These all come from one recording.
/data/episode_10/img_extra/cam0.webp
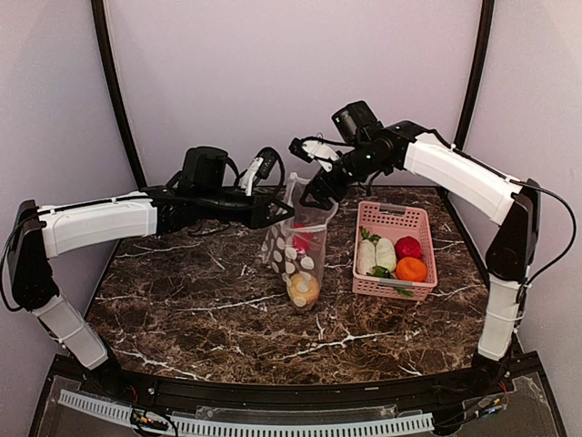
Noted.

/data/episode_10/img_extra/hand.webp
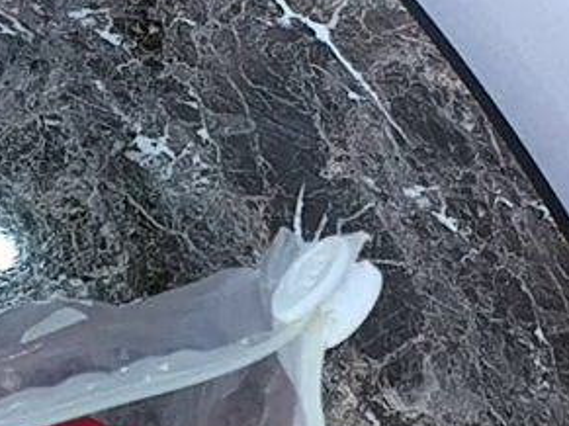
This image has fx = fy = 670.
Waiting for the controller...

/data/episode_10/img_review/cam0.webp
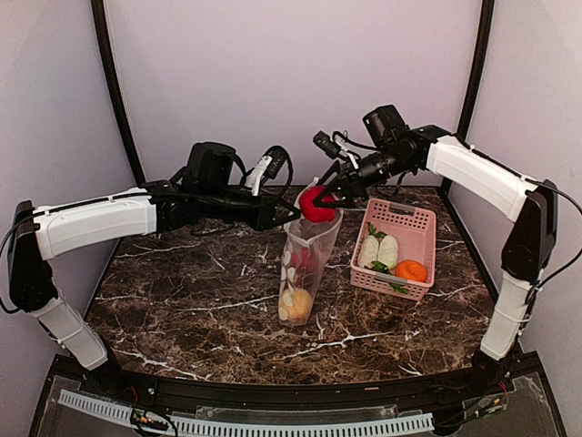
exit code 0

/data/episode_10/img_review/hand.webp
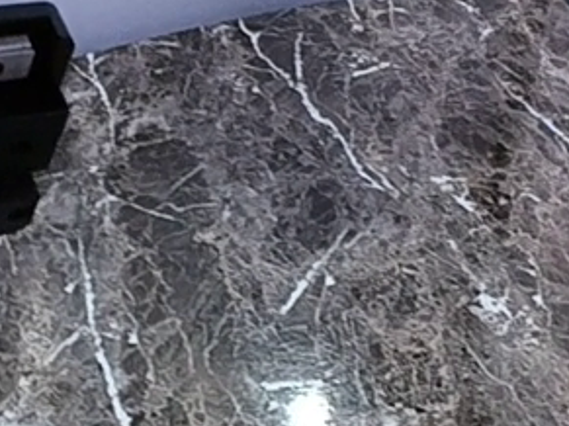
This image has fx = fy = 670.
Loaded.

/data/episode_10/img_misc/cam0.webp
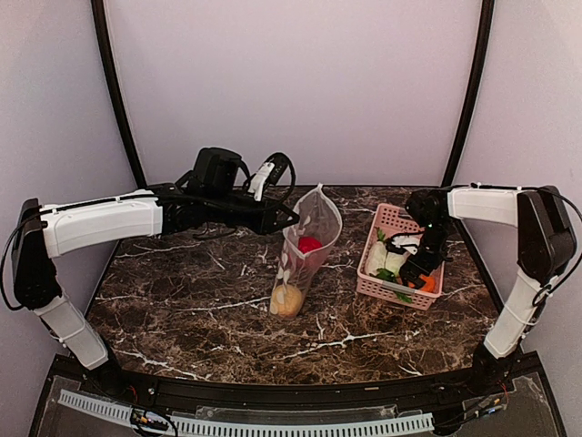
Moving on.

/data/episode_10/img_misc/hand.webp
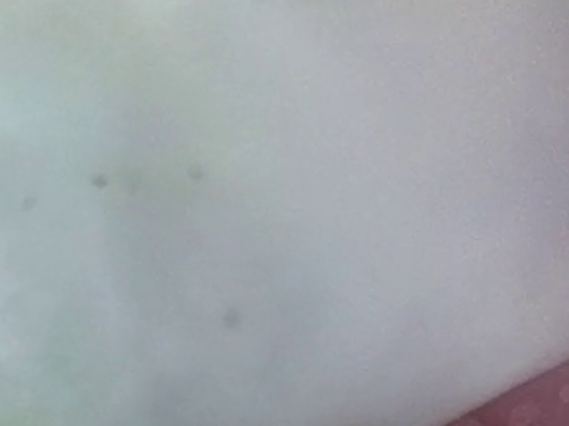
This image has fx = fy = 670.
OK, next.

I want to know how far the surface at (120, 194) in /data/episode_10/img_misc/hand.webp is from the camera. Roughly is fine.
0.06 meters
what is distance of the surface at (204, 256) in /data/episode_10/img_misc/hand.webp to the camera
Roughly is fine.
0.06 meters
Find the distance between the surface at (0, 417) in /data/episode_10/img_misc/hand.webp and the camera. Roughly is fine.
0.06 meters
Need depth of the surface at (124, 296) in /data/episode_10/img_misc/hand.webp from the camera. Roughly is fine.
0.06 meters
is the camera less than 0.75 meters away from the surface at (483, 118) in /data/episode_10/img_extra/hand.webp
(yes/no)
Yes
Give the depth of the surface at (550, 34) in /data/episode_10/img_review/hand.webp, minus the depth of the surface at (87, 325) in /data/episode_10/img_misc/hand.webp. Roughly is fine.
0.57 meters
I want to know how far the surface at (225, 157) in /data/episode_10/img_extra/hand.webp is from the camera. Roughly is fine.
0.40 meters
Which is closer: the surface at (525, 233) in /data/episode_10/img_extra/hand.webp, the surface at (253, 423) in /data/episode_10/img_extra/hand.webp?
The surface at (253, 423) in /data/episode_10/img_extra/hand.webp
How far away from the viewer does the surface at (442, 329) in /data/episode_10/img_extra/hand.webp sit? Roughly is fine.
0.40 meters
